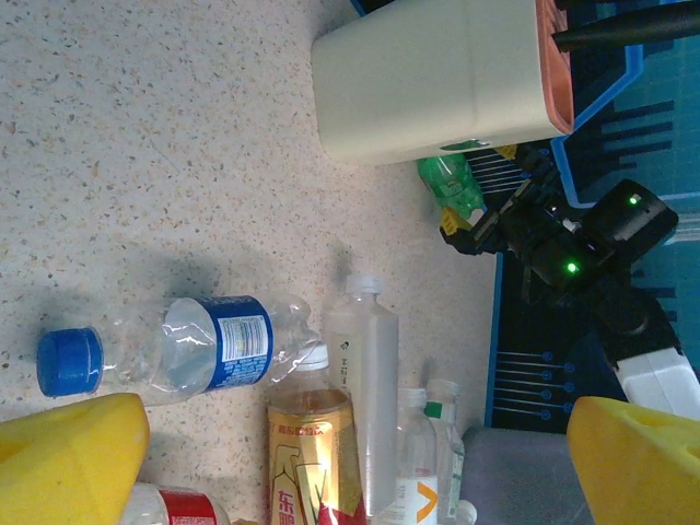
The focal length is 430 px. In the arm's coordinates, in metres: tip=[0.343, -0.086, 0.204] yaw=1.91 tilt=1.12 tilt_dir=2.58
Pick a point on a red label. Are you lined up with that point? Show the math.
Red label: at (188, 508)
Where the gripper would land if it went straight down: (9, 361)
Gap right in the picture ~ 0.067 m
Gap up in the picture ~ -0.078 m
Picture right, in the arm's axes = (cos(yaw), sin(yaw)) = (cos(1.91), sin(1.91)) = (-0.333, 0.943)
Picture up, in the arm's axes = (-sin(yaw), cos(yaw)) = (-0.943, -0.333)
Move = gap right * picture right + gap up * picture up = 0.067 * (-0.333, 0.943) + (-0.078) * (-0.943, -0.333) = (0.051, 0.089) m
New position = tip + move = (0.343, -0.086) + (0.051, 0.089) = (0.394, 0.003) m
Distance to move = sqrt(0.051**2 + 0.089**2) = 0.103 m
Lined up (within 0.02 m)? 0.103 >= 0.02, so no
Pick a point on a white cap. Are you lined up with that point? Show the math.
White cap: at (361, 283)
Where the gripper would land if it went straight down: (9, 361)
Gap right in the picture ~ 0.249 m
Gap up in the picture ~ 0.050 m
Picture right, in the arm's axes = (cos(yaw), sin(yaw)) = (cos(1.91), sin(1.91)) = (-0.333, 0.943)
Picture up, in the arm's axes = (-sin(yaw), cos(yaw)) = (-0.943, -0.333)
Move = gap right * picture right + gap up * picture up = 0.249 * (-0.333, 0.943) + 0.050 * (-0.943, -0.333) = (-0.130, 0.218) m
New position = tip + move = (0.343, -0.086) + (-0.130, 0.218) = (0.213, 0.132) m
Distance to move = sqrt((-0.130)**2 + 0.218**2) = 0.254 m
Lined up (within 0.02 m)? 0.254 >= 0.02, so no
